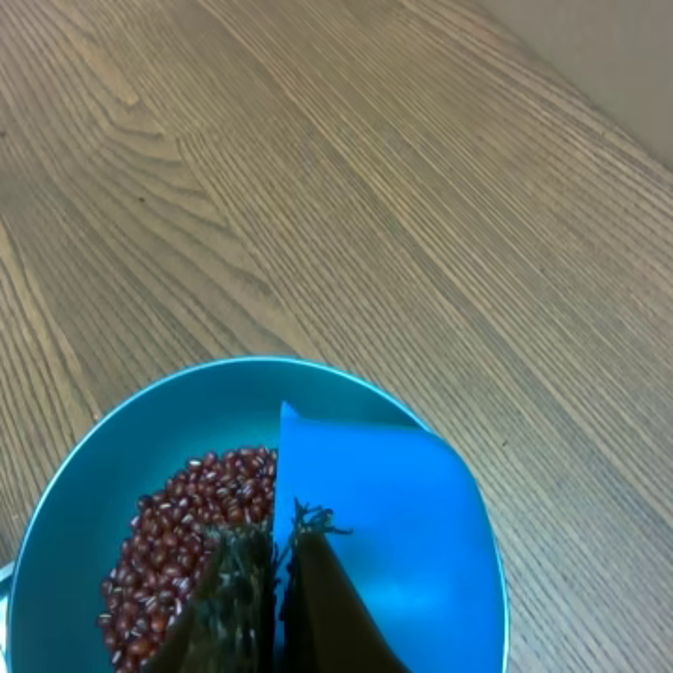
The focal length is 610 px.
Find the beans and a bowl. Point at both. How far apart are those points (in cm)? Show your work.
Beans: at (186, 533), depth ≈ 25.7 cm
Bowl: at (71, 515), depth ≈ 23.2 cm
Offset in the image plane ≈ 4.2 cm
Depth offset = 25.7 − 23.2 = 2.5 cm
Distance = √(offset in the image plane² + depth offset²) = √(4.2² + 2.5²) = 4.9 cm
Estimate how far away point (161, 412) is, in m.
0.24
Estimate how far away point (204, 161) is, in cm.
41.0
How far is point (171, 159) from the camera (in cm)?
41.3
